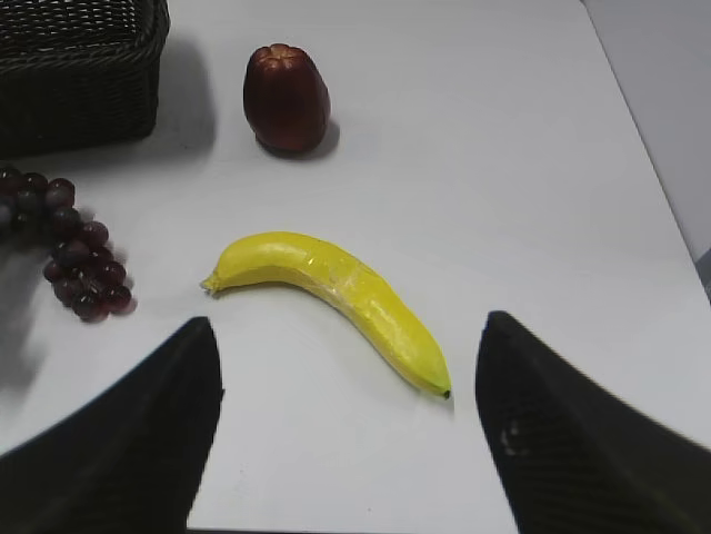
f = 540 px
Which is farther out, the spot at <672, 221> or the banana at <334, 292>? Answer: The spot at <672, 221>.
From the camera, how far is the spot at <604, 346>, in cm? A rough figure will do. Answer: 36 centimetres from the camera.
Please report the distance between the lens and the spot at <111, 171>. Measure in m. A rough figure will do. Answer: It's about 0.48 metres away.
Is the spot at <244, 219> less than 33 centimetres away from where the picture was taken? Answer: No
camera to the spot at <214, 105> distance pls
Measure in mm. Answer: Looks like 536 millimetres.
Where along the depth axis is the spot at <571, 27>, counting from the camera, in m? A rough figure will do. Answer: Its depth is about 0.60 metres.
